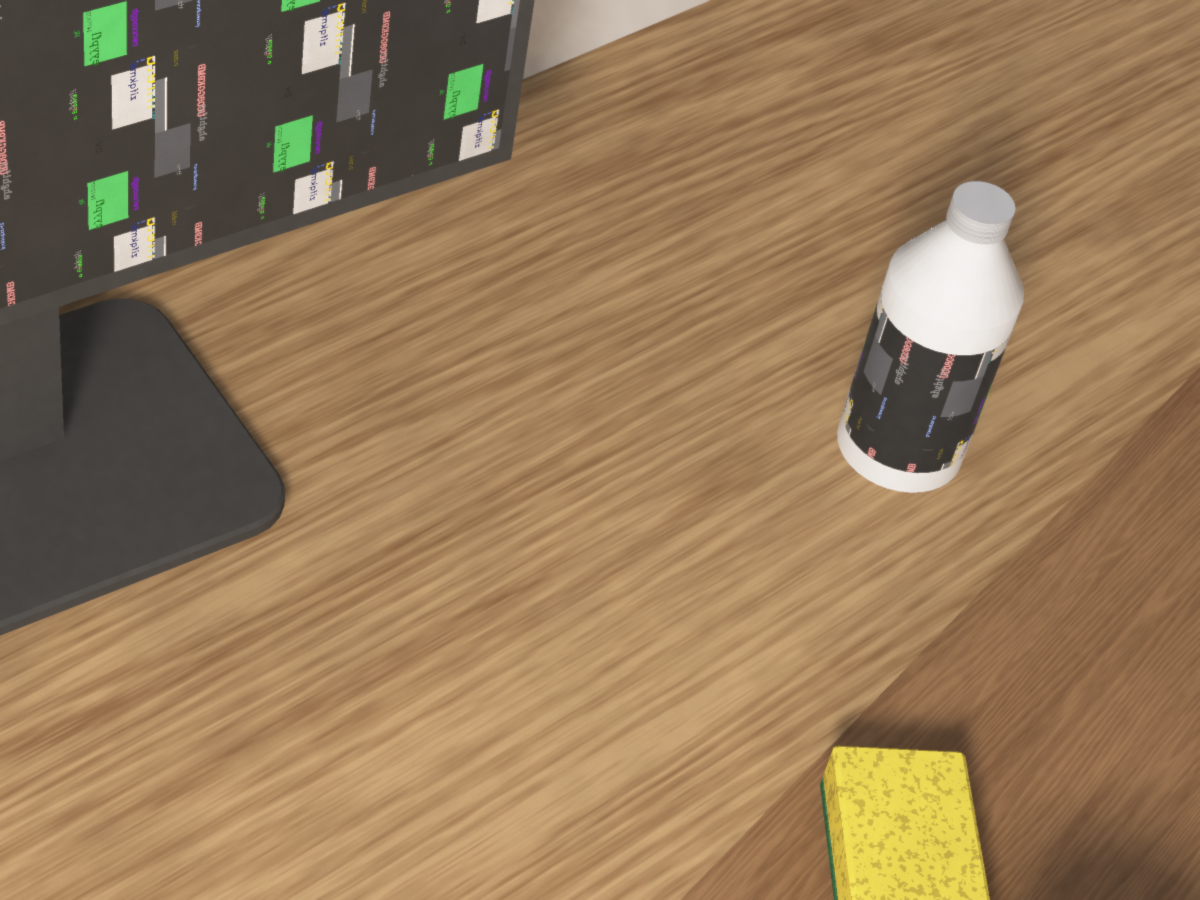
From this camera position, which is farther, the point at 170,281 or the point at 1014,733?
the point at 170,281

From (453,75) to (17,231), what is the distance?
219mm

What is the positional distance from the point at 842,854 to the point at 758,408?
0.290 m

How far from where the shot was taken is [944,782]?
1.046m

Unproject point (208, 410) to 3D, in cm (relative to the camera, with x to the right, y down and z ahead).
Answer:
(-19.4, -2.0, 116.2)

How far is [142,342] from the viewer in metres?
1.187

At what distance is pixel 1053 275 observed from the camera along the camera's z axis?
133.6cm

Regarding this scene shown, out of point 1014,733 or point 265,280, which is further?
point 265,280

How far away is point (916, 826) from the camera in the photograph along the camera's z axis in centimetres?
102.8

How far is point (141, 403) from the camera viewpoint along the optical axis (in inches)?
45.64

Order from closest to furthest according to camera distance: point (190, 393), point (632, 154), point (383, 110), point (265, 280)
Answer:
point (383, 110), point (190, 393), point (265, 280), point (632, 154)

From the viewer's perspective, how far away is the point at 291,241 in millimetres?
1266

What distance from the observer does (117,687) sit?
1.056 metres

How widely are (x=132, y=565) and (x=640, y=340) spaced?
12.21 inches

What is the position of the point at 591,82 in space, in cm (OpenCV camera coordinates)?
(-0.5, -21.9, 139.4)

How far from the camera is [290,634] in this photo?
1.089 metres

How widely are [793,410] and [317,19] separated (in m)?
0.350

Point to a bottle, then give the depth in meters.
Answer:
(934, 346), 1.130 meters
